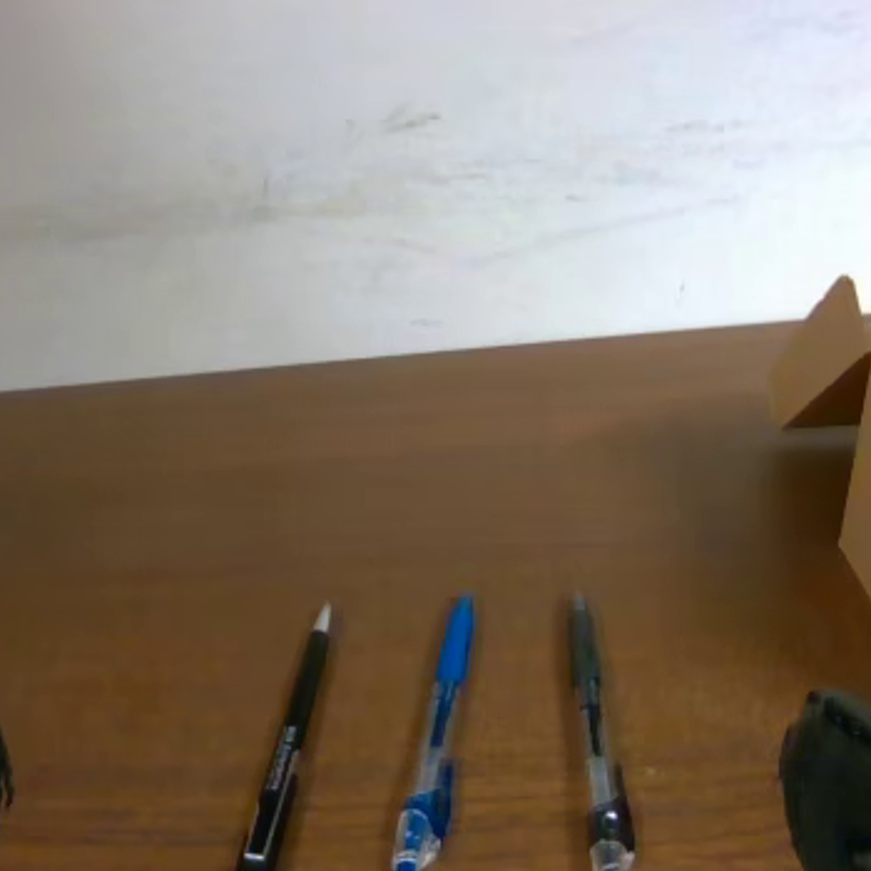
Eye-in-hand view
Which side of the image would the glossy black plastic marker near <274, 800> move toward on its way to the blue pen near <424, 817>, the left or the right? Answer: Right.
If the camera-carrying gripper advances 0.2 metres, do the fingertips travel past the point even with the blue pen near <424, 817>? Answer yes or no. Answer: Yes.
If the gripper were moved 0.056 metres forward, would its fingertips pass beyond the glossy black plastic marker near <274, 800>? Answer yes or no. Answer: No.
